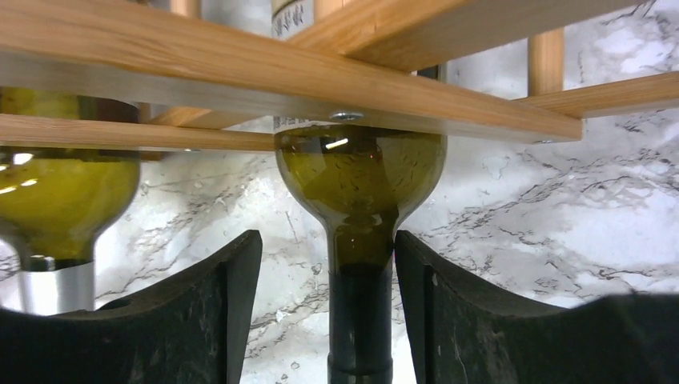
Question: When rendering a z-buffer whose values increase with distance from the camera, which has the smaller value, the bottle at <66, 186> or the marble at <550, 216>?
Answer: the bottle

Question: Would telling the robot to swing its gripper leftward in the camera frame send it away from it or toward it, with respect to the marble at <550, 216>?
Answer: away from it

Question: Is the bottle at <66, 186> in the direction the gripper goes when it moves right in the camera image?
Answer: no

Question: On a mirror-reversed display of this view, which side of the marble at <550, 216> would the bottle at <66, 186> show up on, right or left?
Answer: right

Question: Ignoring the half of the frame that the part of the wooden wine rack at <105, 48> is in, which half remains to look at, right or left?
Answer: right

